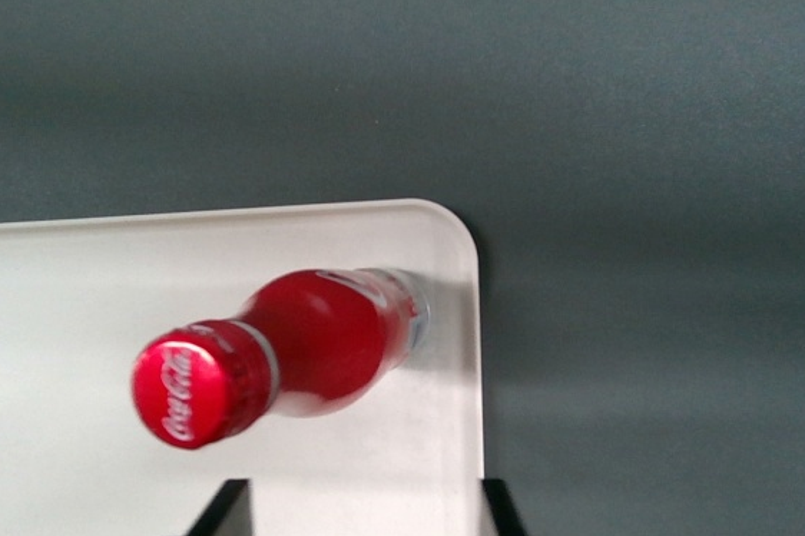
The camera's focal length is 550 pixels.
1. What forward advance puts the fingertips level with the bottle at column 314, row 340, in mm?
26 mm
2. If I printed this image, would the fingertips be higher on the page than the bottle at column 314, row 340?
no
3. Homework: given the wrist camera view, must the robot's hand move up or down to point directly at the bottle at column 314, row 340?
up
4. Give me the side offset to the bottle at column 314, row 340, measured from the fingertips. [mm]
left 15 mm
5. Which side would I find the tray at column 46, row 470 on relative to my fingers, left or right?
left
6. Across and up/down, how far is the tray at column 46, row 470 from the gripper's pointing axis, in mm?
left 203 mm / down 66 mm
